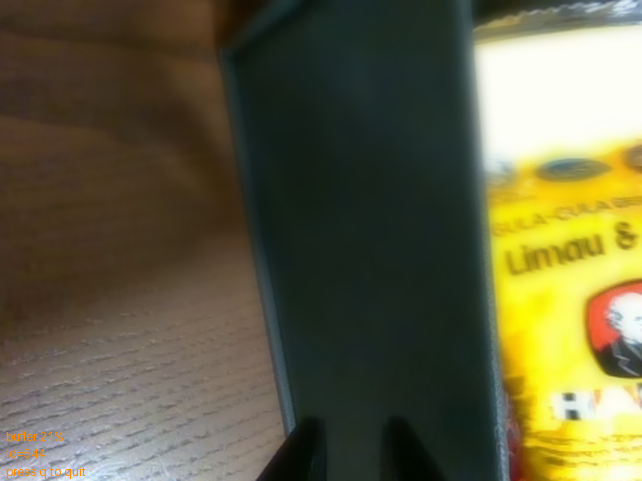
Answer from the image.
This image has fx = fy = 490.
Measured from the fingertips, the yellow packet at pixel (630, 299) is 0.07 m away.
